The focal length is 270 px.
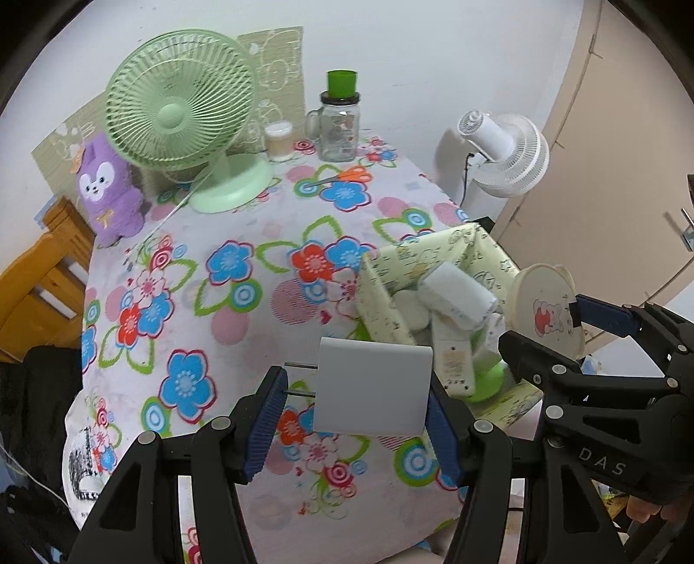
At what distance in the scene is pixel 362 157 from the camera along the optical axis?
0.49 m

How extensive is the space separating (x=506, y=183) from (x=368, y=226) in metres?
0.50

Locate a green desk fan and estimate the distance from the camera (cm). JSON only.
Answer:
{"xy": [182, 104], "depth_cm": 19.5}

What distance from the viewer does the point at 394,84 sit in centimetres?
48.3

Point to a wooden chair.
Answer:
(39, 278)

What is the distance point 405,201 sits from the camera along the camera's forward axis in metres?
0.42

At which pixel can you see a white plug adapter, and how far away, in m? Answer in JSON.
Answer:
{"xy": [373, 386], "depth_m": 0.097}

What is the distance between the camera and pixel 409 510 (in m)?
0.21

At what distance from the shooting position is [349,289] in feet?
1.11

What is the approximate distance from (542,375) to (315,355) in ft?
0.78

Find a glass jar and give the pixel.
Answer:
[341,126]

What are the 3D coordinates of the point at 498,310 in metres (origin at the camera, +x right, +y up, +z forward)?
(0.172, -0.009, 0.276)

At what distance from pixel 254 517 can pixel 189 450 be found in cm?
23.7

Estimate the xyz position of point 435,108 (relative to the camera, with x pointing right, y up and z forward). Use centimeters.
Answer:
(24.8, 56.1, 58.8)

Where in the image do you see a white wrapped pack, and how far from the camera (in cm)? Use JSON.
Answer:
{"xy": [460, 300], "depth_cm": 26.2}

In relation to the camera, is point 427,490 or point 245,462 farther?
point 427,490

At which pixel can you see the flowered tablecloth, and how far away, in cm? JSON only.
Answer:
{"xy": [226, 313], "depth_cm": 31.5}

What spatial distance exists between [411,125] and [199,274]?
0.67 meters

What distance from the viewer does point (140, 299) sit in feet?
1.04

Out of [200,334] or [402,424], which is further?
[200,334]

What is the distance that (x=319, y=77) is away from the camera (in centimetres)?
40.9

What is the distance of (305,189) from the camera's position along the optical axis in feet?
1.42

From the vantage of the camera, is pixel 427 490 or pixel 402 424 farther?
pixel 427 490
